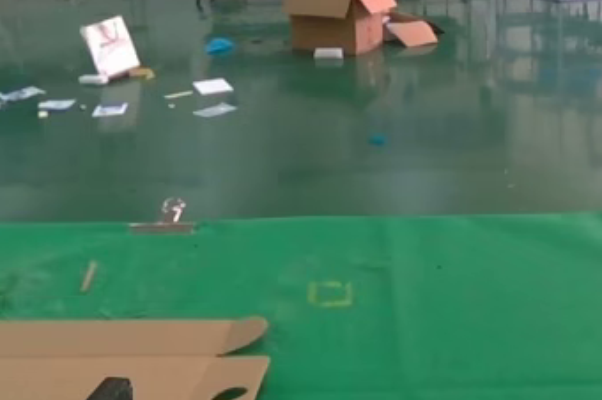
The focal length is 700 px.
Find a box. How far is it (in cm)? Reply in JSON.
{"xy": [328, 18], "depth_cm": 431.5}
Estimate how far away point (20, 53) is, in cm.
479.3
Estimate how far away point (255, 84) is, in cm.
413.8
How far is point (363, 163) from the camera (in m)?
3.007
